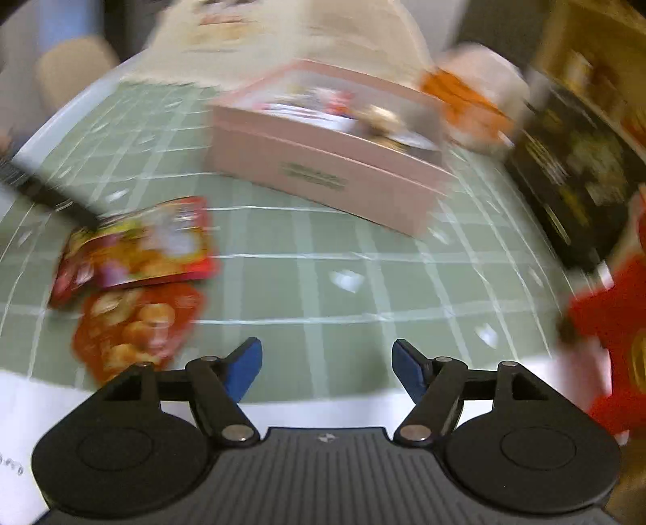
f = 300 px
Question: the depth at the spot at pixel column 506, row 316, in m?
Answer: 0.204 m

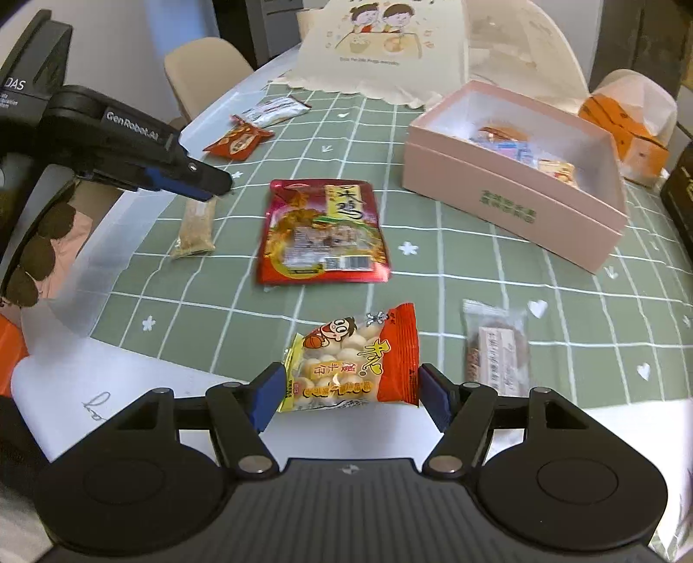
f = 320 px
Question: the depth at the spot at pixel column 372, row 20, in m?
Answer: 0.403 m

